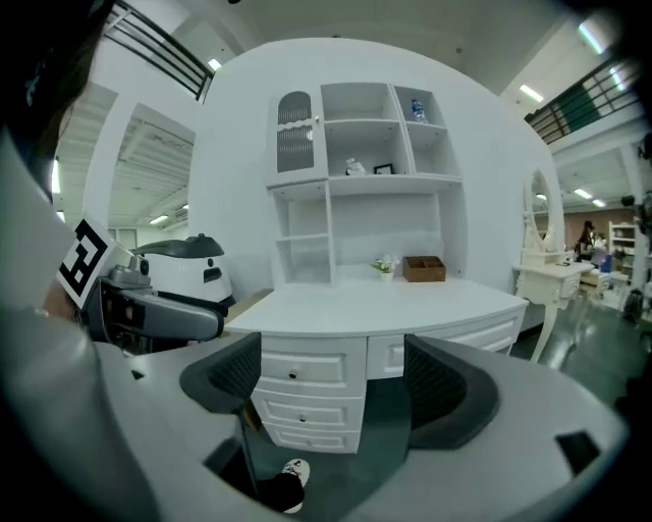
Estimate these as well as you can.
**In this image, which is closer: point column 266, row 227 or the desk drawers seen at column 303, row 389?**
desk drawers seen at column 303, row 389

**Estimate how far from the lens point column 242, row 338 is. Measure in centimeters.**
7.3

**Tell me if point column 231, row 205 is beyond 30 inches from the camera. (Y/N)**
Y

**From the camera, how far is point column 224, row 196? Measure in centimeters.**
107.1

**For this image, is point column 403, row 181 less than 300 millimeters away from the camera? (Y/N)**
N

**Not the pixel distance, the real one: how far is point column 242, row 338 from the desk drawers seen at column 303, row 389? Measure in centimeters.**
45.1

